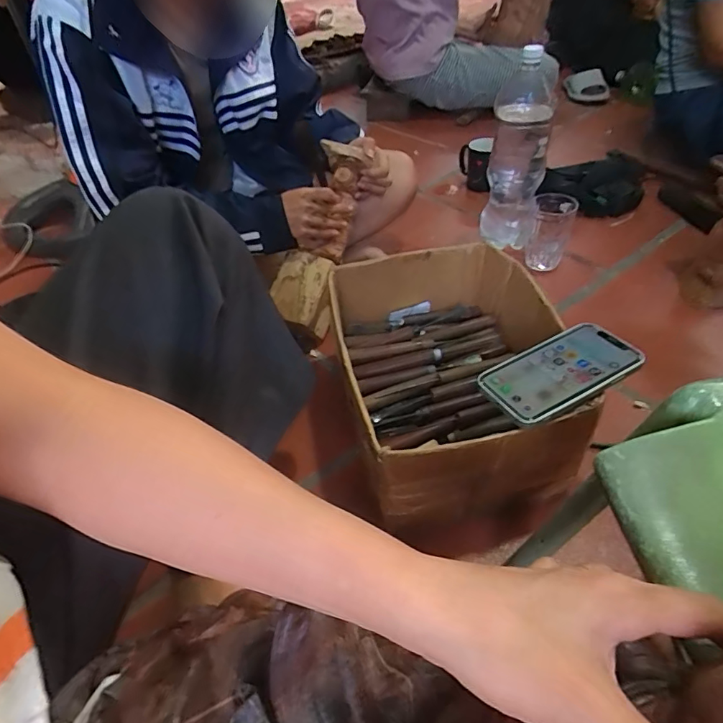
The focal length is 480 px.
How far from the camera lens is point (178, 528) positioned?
0.23m

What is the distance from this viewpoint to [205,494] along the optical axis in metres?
0.22

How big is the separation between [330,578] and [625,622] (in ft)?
0.39

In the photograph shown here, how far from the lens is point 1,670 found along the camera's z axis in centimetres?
22.2

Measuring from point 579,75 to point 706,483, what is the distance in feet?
5.80

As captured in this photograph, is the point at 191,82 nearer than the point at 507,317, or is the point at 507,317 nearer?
the point at 507,317

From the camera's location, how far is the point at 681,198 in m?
1.04

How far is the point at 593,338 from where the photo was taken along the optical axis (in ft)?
1.62

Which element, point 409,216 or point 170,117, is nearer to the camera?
point 170,117

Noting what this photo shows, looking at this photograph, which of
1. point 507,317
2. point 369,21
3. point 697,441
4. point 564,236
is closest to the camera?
point 697,441

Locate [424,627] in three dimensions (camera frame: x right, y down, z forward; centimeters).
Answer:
(2.4, 10.2, 18.4)

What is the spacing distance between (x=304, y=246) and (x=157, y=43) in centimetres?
35.8

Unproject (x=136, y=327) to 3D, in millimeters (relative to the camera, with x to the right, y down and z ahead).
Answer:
(-162, -25, 347)

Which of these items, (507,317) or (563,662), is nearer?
(563,662)

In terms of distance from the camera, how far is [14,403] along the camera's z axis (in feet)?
0.71

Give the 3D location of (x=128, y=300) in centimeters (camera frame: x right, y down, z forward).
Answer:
(-16.7, -4.3, 34.3)

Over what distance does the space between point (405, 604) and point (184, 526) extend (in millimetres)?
109

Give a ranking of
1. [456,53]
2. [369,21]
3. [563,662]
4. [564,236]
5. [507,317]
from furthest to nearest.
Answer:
[369,21]
[456,53]
[564,236]
[507,317]
[563,662]

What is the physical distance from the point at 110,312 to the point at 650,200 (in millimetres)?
1126

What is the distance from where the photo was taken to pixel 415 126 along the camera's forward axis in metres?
1.54

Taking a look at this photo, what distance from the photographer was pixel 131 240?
0.34 m

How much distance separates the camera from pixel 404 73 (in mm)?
1500

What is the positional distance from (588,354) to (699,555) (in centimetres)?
26.7
